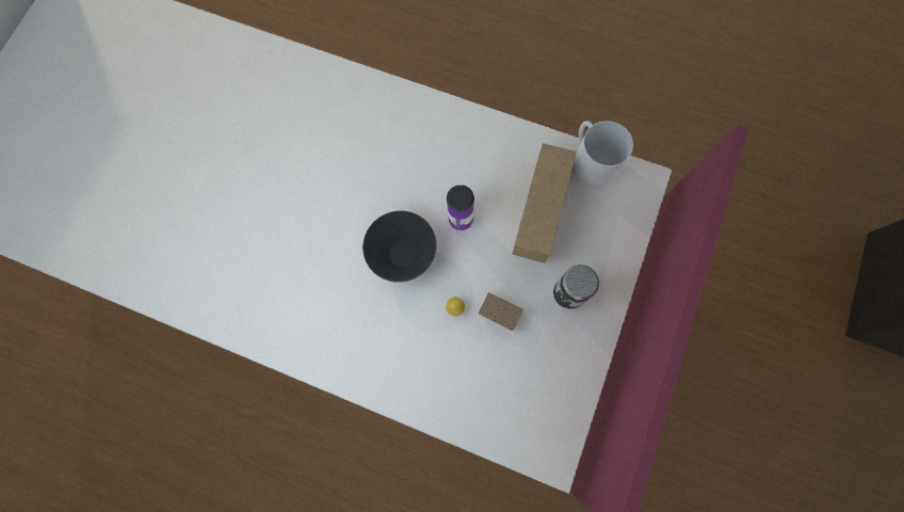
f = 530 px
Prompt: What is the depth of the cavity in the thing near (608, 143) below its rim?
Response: About 11.4 cm

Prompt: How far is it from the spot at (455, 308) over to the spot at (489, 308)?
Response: About 6.8 cm

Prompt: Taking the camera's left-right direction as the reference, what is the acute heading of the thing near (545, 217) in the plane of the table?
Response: About 74°

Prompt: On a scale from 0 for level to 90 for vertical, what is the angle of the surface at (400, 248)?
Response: About 1°

